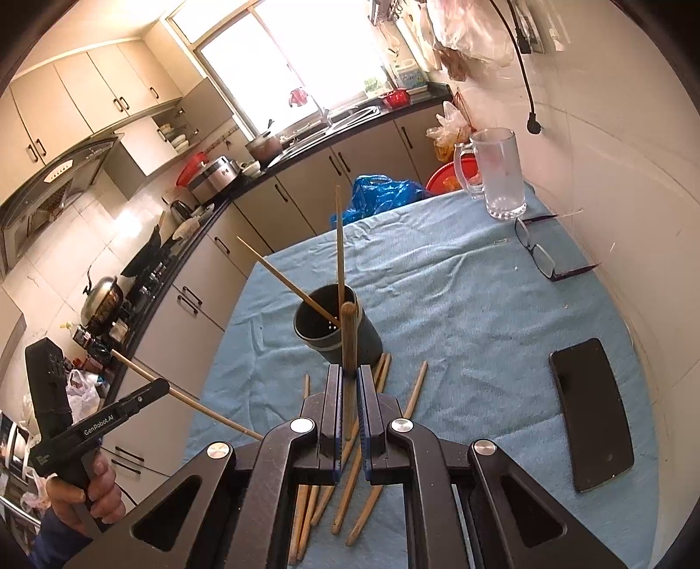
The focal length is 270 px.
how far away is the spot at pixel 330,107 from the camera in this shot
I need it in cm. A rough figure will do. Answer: I'd estimate 155 cm.
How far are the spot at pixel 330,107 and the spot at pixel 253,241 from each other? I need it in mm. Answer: Roughly 1112 mm.
